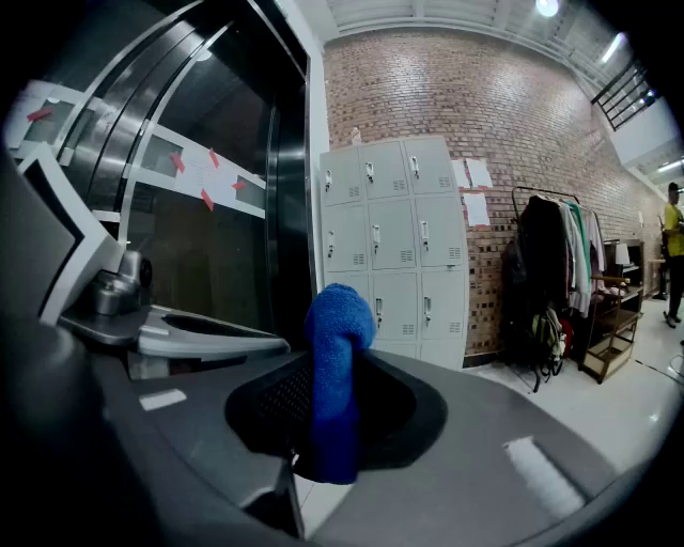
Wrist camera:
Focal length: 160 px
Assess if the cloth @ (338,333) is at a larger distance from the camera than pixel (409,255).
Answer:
no
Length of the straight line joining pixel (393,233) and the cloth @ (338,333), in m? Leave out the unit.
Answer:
0.961
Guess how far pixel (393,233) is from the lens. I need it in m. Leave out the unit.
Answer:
0.950
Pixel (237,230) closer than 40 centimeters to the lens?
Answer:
no
